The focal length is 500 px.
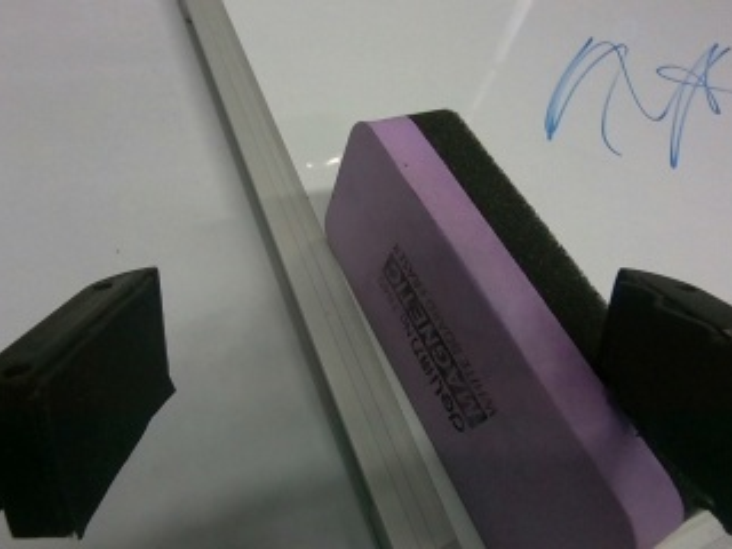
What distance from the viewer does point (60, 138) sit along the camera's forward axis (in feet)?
0.57

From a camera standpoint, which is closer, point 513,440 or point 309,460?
point 513,440

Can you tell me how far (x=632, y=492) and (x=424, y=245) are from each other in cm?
6.5

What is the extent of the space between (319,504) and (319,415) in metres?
0.02

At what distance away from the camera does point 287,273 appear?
6.14 inches

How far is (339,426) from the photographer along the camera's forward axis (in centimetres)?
14.0

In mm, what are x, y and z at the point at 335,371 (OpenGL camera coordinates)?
(-9, -28, -140)

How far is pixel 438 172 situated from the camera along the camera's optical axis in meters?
0.12

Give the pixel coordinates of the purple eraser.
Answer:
[490,332]

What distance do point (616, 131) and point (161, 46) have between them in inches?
8.24

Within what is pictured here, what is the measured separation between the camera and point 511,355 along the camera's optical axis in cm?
10.6

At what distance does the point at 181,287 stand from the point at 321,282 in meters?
0.04

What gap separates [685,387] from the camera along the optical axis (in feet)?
0.25

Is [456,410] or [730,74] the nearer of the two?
[456,410]

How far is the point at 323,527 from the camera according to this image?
12.5 cm

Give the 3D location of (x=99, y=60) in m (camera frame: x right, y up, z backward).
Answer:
(-0.111, 0.089, -0.199)

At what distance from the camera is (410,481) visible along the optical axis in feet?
0.43

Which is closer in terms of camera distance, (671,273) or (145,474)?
(145,474)
